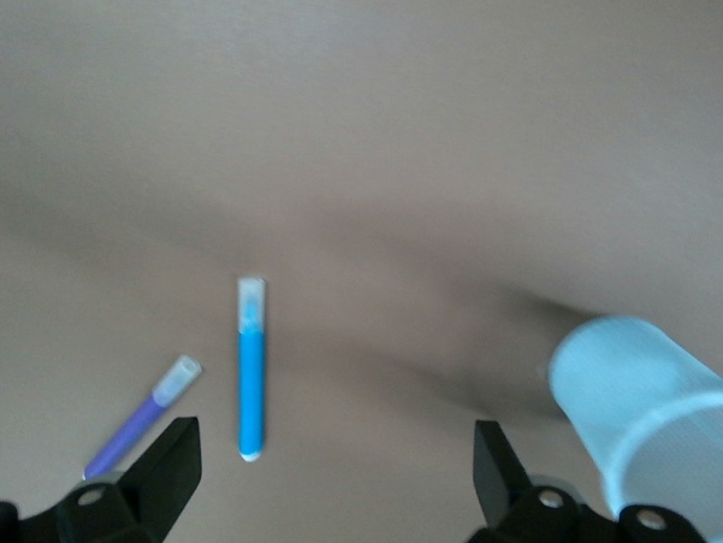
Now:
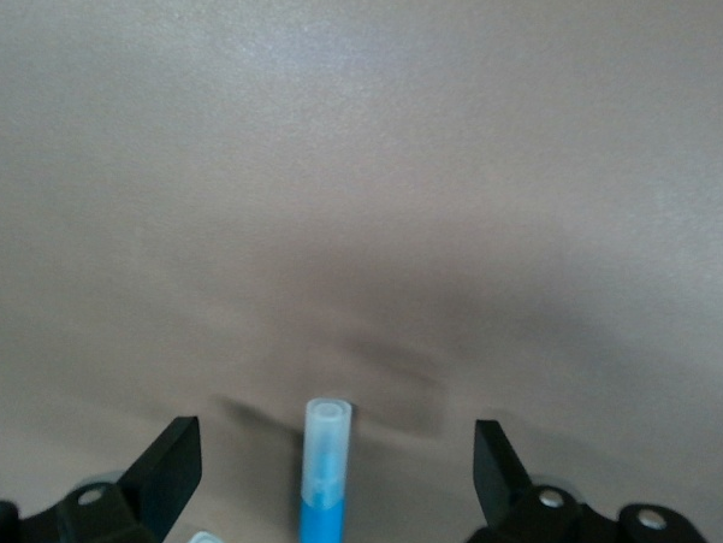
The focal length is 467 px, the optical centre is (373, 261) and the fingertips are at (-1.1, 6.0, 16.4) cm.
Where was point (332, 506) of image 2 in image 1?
[255, 334]
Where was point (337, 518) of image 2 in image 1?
[259, 341]
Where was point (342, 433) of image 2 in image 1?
[260, 295]
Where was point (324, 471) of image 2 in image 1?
[249, 314]
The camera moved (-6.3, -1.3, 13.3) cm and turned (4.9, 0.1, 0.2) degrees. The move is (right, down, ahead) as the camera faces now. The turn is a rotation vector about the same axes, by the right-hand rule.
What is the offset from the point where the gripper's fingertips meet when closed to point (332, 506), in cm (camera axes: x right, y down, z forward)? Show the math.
Match in image 1: (255, 334)
Lens distortion: small
With the camera's turn undone = (255, 334) rotated by (-4.9, -0.1, -0.2) degrees = (252, 376)
Disparity in y = 376 - 506 = -130 px
Pixels from centre = 376 - 261 = 115 px
Depth = (focal length * move down - pixels from centre * move ahead) / disparity = (467 * (-1.3) - 115 * 13.3) / (-130) = (-607.1 - 1529.5) / (-130) = -2136.6 / (-130) = 16.4 cm
Right of the camera = (x - centre x) * depth / focal length = (332 - 373) * 16.4 / 467 = -1.4 cm
Down from the camera = (y - centre y) * depth / focal length = (506 - 261) * 16.4 / 467 = 8.6 cm
Offset = (right, down, depth) - fingertips = (-1.4, 8.6, 16.4) - (-1.1, 6.0, 16.4) = (-0.3, 2.6, 0.0) cm
Would closing now pinch that exact spot? no
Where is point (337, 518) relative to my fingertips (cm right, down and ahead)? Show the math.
Match in image 1: (259, 341)
Lens distortion: small
With the camera's turn undone = (259, 341) rotated by (-4.9, -0.1, -0.2) degrees = (256, 383)
Disparity in y = 383 - 518 = -135 px
Pixels from centre = 383 - 261 = 122 px
Depth = (focal length * move down - pixels from centre * move ahead) / disparity = (467 * (-1.3) - 122 * 13.3) / (-135) = (-607.1 - 1622.6) / (-135) = -2229.7 / (-135) = 16.5 cm
Right of the camera = (x - centre x) * depth / focal length = (337 - 373) * 16.5 / 467 = -1.3 cm
Down from the camera = (y - centre y) * depth / focal length = (518 - 261) * 16.5 / 467 = 9.1 cm
Offset = (right, down, depth) - fingertips = (-1.3, 9.1, 16.5) - (-1.1, 6.0, 16.4) = (-0.2, 3.1, 0.1) cm
Would closing now pinch that exact spot? no
